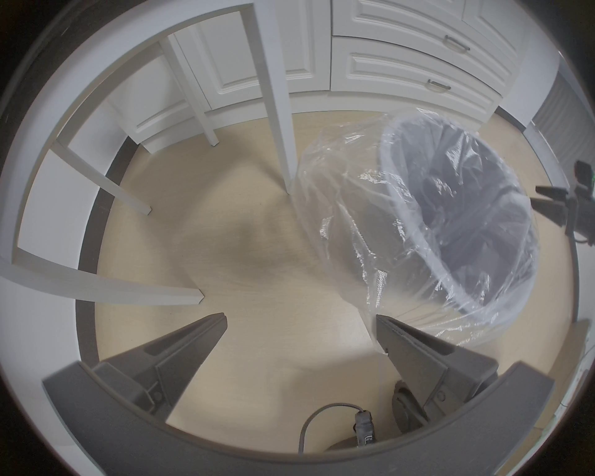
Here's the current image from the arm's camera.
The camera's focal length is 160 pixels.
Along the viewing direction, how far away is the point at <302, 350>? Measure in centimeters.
approx. 27.5 cm

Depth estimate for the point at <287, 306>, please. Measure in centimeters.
approx. 30.4 cm

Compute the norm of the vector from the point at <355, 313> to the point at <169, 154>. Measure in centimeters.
approx. 83.4 cm

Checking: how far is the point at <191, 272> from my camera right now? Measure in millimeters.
approx. 342 mm

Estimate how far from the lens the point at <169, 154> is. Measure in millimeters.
approx. 504 mm

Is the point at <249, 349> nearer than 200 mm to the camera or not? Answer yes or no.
no

